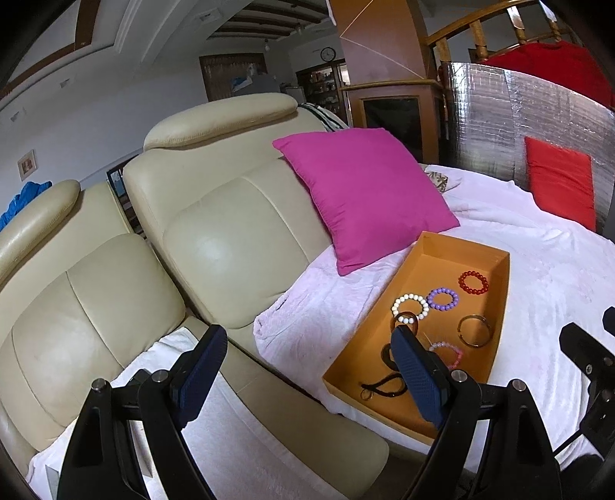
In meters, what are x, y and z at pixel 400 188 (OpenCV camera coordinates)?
(0.224, -0.183, 0.517)

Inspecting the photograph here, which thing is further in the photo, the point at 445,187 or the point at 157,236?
the point at 445,187

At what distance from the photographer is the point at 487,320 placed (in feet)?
1.008

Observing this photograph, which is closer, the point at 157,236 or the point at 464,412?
the point at 464,412

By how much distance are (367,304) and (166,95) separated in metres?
4.275

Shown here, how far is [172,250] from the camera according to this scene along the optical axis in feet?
1.468

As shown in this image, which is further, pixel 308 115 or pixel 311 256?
pixel 308 115

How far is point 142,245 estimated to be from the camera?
50.1 centimetres

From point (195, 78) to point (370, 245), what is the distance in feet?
14.673

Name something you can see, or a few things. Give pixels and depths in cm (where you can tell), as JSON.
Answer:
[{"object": "red bead bracelet", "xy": [474, 283]}, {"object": "metal bangle", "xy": [475, 331]}, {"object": "orange tray", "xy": [500, 308], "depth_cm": 29.1}, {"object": "cream leather sofa", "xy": [215, 239], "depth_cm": 46.0}]

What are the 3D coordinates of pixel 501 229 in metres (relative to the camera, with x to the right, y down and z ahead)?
(0.573, -0.104, 0.517)

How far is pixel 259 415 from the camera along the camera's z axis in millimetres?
289

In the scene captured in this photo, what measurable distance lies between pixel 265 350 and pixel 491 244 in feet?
1.944

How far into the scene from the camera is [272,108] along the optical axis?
0.616 metres

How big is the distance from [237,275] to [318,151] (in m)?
0.335

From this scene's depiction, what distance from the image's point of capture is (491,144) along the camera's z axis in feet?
2.544

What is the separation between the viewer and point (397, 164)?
54.4cm

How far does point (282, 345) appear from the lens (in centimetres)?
42.4
